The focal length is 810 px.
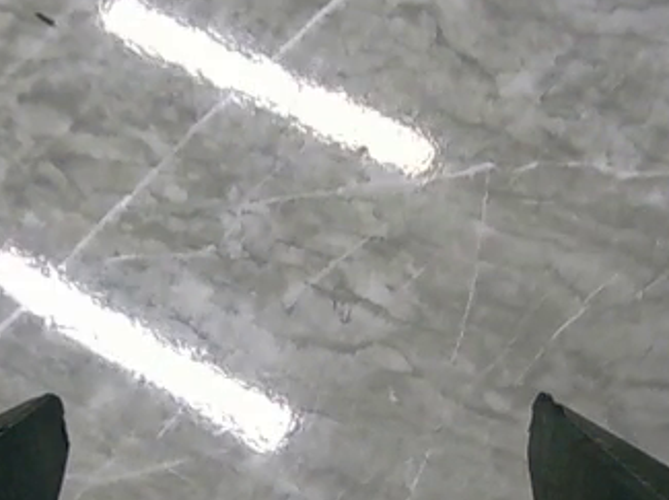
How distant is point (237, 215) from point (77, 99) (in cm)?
8.4

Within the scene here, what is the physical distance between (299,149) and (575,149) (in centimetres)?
9.7

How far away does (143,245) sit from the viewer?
12.36 inches

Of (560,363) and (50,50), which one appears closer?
(560,363)

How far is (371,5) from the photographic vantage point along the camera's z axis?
0.984ft

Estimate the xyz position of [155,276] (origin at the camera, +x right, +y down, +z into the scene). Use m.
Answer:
(-0.069, 0.011, 0.311)

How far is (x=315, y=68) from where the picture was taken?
303mm

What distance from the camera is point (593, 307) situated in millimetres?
272

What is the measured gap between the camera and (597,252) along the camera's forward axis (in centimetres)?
27.4

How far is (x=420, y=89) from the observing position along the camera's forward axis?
0.29m

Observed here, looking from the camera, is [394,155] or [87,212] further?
[87,212]

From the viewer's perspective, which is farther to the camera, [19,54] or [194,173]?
[19,54]

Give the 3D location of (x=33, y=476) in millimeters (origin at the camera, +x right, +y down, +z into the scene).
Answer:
(-50, 38, 131)

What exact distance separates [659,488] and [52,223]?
27.7 centimetres

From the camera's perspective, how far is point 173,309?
30.8 centimetres

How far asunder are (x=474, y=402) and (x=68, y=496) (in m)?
0.16

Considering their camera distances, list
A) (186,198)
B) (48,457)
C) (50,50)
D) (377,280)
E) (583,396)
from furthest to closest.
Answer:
(50,50) → (186,198) → (377,280) → (583,396) → (48,457)

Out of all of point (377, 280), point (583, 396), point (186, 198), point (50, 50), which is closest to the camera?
point (583, 396)

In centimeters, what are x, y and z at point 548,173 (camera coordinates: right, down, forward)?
(7.3, -2.6, 28.0)

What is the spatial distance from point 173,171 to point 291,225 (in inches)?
2.05

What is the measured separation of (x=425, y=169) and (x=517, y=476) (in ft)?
0.36

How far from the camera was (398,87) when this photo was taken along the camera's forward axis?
0.29 metres

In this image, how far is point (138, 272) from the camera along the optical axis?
31.3 cm
